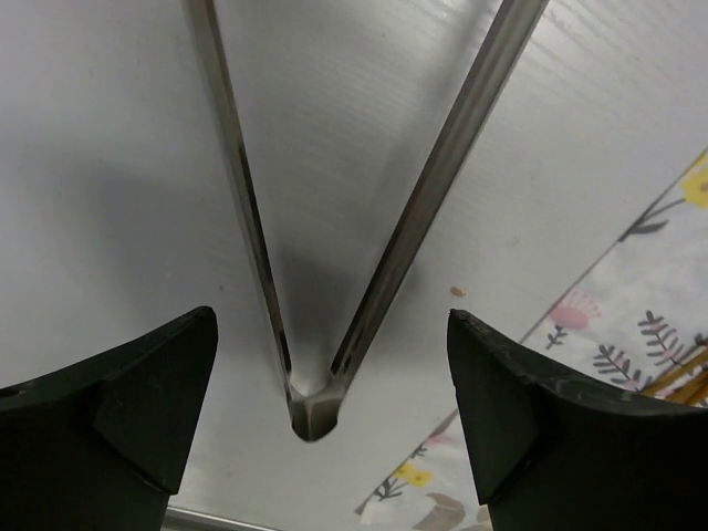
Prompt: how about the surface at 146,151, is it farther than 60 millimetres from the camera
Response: Yep.

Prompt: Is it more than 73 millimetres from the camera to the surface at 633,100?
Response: Yep.

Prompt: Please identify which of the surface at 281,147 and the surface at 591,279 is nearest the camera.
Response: The surface at 281,147.

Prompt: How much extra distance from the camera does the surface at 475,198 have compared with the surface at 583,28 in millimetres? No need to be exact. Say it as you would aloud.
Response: Twenty-nine millimetres.

